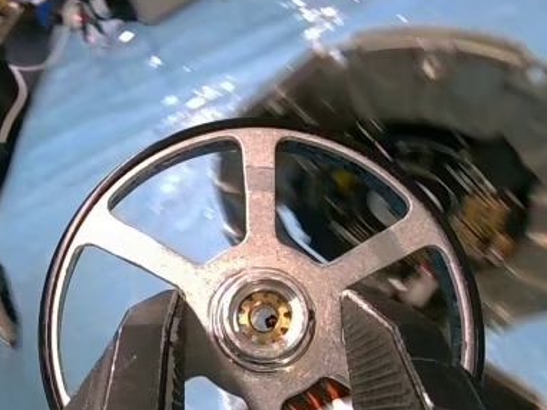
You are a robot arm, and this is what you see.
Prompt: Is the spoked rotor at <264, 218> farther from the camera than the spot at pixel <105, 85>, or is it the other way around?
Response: spot at pixel <105, 85>

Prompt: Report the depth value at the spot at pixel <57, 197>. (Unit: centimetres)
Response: 45.6

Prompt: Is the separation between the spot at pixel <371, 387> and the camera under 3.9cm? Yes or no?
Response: no

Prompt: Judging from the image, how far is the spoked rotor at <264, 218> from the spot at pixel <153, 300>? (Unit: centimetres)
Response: 2.4

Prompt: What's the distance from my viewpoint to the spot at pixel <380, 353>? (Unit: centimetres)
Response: 8.0

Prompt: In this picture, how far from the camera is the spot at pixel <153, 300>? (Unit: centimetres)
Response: 8.9

